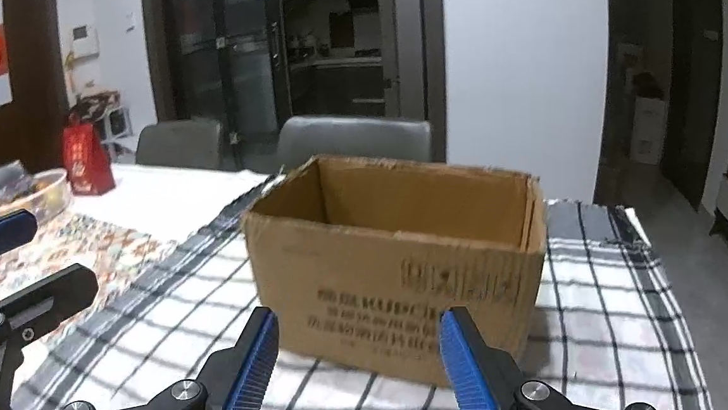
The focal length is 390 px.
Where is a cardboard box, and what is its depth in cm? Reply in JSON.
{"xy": [359, 249], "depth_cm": 27.0}
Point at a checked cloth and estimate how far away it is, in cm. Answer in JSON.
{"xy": [608, 332], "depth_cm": 33.5}
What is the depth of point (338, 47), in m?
3.713
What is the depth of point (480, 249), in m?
0.236
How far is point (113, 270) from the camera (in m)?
0.517
